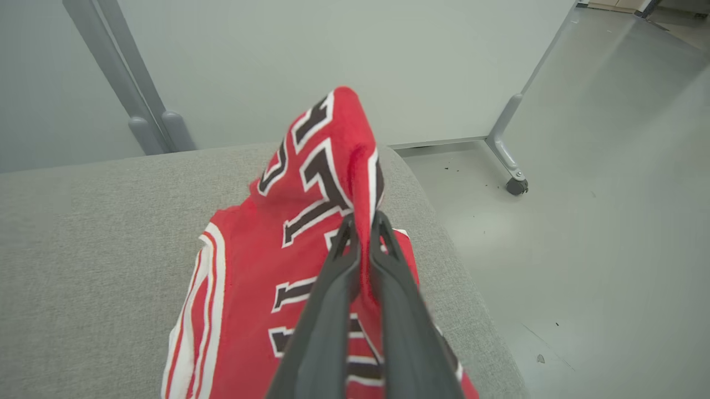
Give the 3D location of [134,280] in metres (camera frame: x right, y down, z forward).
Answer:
(-0.197, 0.073, 0.239)

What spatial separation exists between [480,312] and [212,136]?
649 mm

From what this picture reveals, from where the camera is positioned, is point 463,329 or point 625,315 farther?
point 625,315

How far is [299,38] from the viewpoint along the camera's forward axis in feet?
1.695

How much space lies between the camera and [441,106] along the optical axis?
2.519ft

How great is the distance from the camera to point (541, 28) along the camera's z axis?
63.6 cm

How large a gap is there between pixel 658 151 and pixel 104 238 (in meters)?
1.941

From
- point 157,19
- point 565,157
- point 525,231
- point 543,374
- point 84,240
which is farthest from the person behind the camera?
point 565,157

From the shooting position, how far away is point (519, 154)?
42.70 inches

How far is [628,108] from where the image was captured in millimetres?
1444

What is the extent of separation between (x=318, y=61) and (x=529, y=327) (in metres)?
0.793

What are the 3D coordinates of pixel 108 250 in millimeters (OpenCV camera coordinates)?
(-233, 49, 252)

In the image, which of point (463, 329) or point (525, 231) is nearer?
point (463, 329)

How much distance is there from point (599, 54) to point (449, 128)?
197.8 centimetres

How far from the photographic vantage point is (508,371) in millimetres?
256

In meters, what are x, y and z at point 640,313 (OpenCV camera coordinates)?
(0.785, 0.316, 0.704)

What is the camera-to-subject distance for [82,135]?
0.530 metres

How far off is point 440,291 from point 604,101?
1.862 meters

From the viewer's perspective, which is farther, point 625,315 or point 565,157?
point 565,157

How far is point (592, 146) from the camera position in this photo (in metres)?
1.176

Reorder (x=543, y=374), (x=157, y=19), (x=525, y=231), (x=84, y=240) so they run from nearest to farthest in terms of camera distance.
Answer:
(x=84, y=240) < (x=157, y=19) < (x=543, y=374) < (x=525, y=231)

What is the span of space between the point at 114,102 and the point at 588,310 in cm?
119.7

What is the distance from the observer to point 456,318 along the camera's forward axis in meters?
0.275
